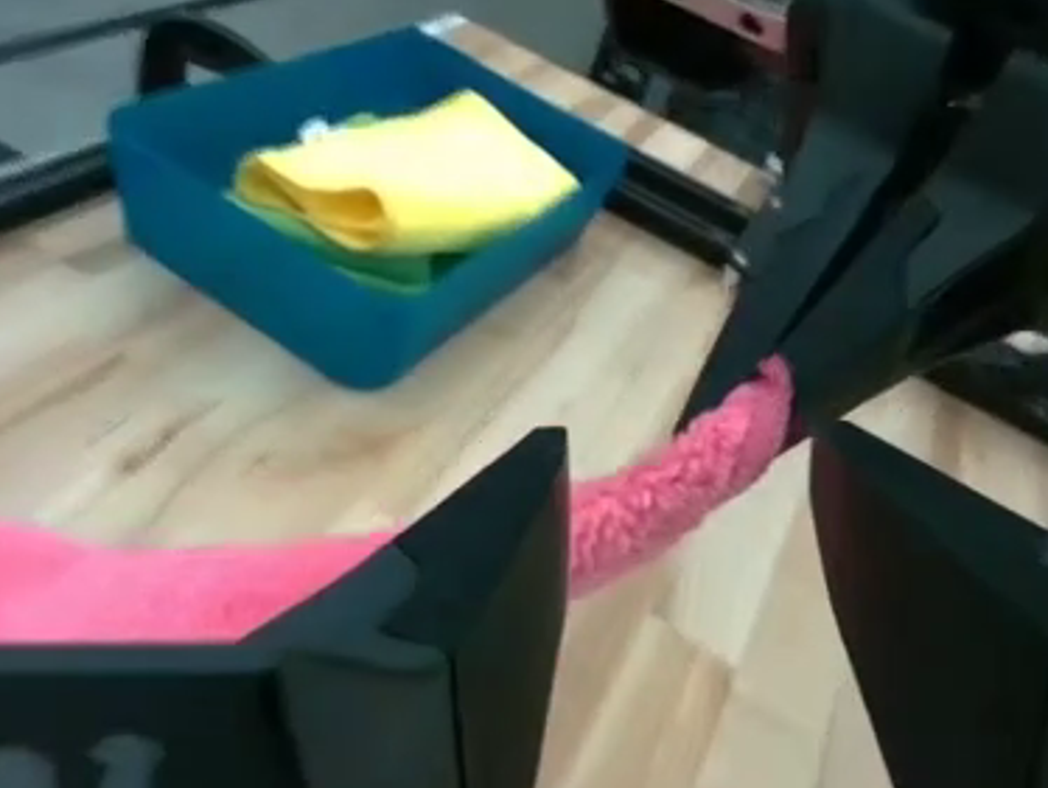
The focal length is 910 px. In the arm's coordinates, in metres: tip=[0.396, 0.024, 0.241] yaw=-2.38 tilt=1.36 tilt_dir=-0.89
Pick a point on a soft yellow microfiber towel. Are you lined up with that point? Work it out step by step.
Soft yellow microfiber towel: pixel (421, 183)
Going straight down, the gripper lands: below the picture
Gap right in the picture ~ -0.051 m
Gap up in the picture ~ 0.338 m
Picture right, in the arm's axes = (cos(yaw), sin(yaw)) = (cos(-2.38), sin(-2.38)) = (-0.724, -0.690)
Picture up, in the arm's axes = (-sin(yaw), cos(yaw)) = (0.690, -0.724)
Move = gap right * picture right + gap up * picture up = -0.051 * (-0.724, -0.690) + 0.338 * (0.690, -0.724) = (0.270, -0.210) m
Goal = tip + move = (0.396, 0.024) + (0.270, -0.210) = (0.666, -0.186) m
Length of the move = sqrt(0.270**2 + (-0.210)**2) = 0.342 m
Lined up (within 0.02 m)? 0.342 >= 0.02, so no
